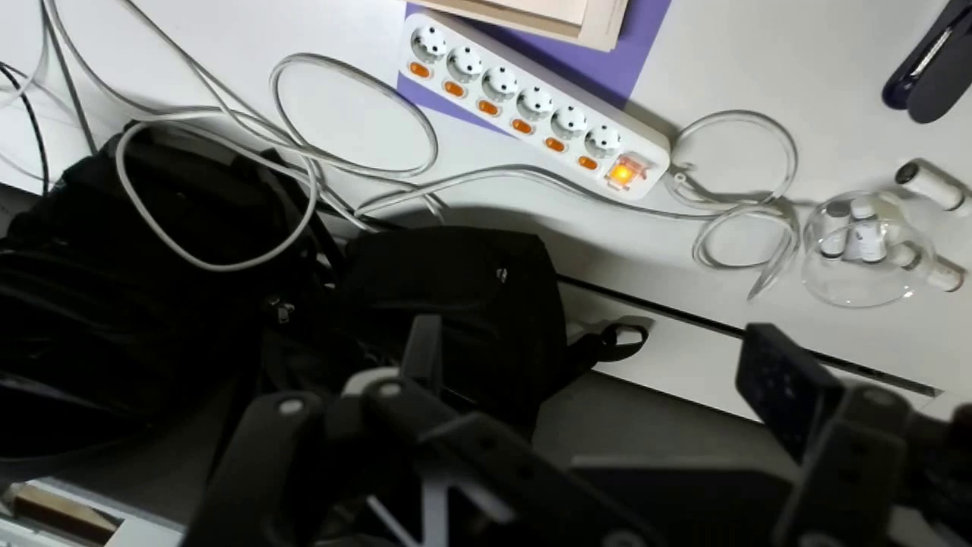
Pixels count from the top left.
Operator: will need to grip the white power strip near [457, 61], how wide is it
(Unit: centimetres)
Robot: 7.7 cm
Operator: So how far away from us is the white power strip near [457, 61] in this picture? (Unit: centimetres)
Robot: 60.1 cm
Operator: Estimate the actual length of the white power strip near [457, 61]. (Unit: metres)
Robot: 0.312 m
